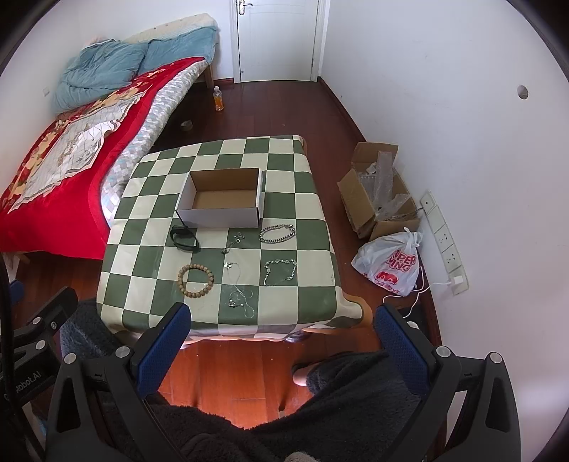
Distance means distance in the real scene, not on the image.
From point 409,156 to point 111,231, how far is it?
1.22 m

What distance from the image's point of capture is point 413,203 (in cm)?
85.8

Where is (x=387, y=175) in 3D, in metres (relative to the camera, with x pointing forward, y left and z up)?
(0.965, -0.521, 0.328)

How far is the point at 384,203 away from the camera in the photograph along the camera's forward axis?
1004 millimetres

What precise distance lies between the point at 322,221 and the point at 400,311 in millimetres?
628

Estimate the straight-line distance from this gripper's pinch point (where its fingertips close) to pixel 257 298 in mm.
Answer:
299

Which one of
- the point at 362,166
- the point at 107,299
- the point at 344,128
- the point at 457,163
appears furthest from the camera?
the point at 344,128

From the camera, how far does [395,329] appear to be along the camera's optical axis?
0.08 metres

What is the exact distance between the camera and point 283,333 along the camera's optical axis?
1.419ft

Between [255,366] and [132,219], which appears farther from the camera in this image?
[255,366]

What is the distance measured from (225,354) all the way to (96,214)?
680 mm

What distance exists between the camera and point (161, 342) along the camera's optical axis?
0.07 m

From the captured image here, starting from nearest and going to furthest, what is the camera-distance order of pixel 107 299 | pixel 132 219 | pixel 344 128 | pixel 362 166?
pixel 107 299 → pixel 132 219 → pixel 362 166 → pixel 344 128

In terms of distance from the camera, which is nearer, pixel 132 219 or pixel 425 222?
pixel 132 219

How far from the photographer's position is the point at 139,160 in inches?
26.50

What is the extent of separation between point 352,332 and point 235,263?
0.61 meters

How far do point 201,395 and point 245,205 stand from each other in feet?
2.36

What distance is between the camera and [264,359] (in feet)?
2.42

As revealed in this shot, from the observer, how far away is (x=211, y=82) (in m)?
1.85

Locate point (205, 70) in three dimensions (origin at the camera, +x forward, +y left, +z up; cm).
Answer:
(169.3, 81.9, 181.4)

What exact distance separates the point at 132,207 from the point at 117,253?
0.482ft

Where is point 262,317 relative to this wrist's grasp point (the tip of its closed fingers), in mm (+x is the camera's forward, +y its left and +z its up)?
(267, 39, -108)

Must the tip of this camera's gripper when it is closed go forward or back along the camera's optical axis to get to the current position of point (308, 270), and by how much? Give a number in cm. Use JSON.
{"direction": "forward", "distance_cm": 31.8}

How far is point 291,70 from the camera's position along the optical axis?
191.8 cm

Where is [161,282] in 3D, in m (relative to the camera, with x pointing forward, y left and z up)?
(0.419, 0.262, -0.089)

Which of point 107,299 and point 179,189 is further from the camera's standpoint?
point 179,189

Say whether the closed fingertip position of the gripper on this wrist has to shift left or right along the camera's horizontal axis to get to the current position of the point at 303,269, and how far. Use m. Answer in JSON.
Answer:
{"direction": "right", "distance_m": 0.043}
